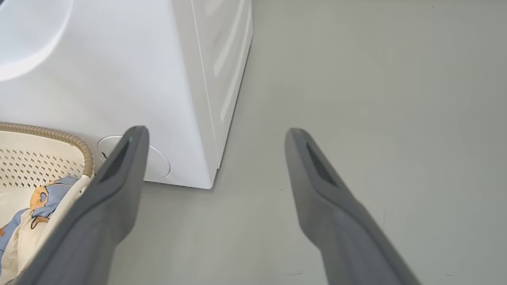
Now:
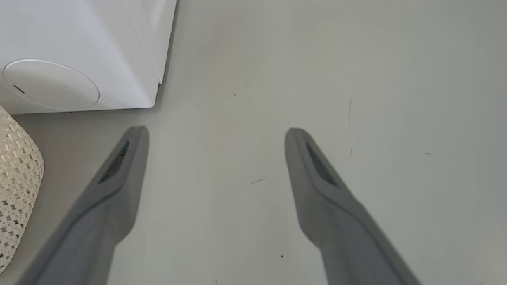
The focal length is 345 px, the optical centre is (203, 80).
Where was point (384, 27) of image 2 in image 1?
[420, 152]
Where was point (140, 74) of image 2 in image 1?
[208, 157]
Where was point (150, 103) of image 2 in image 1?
[208, 185]
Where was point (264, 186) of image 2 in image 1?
[302, 282]
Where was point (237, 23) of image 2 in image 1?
[288, 126]
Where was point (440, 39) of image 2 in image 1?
[469, 173]
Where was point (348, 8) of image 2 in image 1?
[388, 129]
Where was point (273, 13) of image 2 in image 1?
[320, 122]
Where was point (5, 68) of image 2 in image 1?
[100, 138]
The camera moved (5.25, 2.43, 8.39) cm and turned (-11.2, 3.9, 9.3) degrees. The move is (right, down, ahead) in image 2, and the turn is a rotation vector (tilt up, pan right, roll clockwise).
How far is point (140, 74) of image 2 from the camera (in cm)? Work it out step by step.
In image 1: (208, 157)
Lens distortion: small
Corrected for the turn = (208, 157) rotated by (11.2, -3.9, -9.3) degrees = (191, 89)
Parallax in x = 191 - 140 = 51 px
Pixels from centre = 191 - 203 = -12 px
Depth = (focal length * move right - pixels from centre * move ahead) / parallax = (345 * 5.25 - (-12) * 8.39) / 51 = (1811.25 - (-100.68)) / 51 = 1911.93 / 51 = 37.5 cm
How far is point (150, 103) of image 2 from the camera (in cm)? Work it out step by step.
In image 1: (208, 185)
Lens distortion: small
Corrected for the turn = (208, 185) rotated by (11.2, -3.9, -9.3) degrees = (196, 115)
Parallax in x = 196 - 150 = 46 px
Pixels from centre = 196 - 203 = -7 px
Depth = (focal length * move right - pixels from centre * move ahead) / parallax = (345 * 5.25 - (-7) * 8.39) / 46 = (1811.25 - (-58.73)) / 46 = 1869.98 / 46 = 40.7 cm
